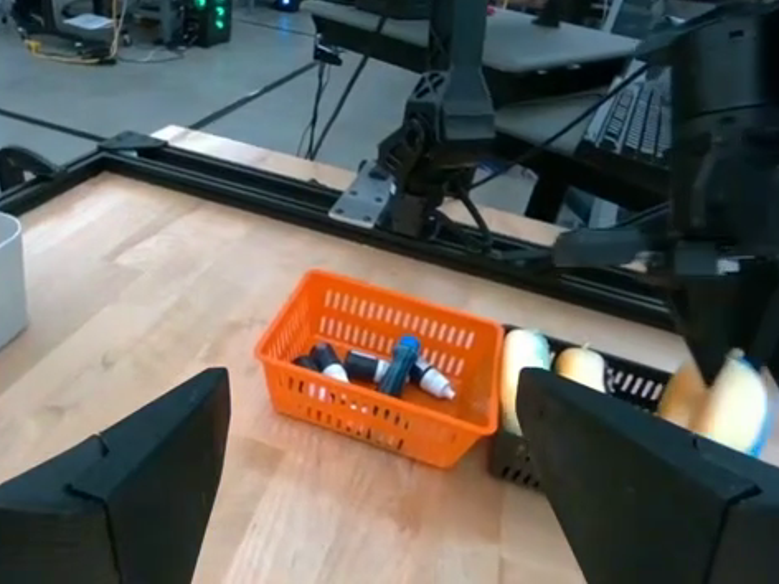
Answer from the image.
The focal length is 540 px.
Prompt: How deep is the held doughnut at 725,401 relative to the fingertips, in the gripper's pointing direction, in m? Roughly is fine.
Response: 0.16 m

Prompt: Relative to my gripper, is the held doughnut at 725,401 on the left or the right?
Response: Right

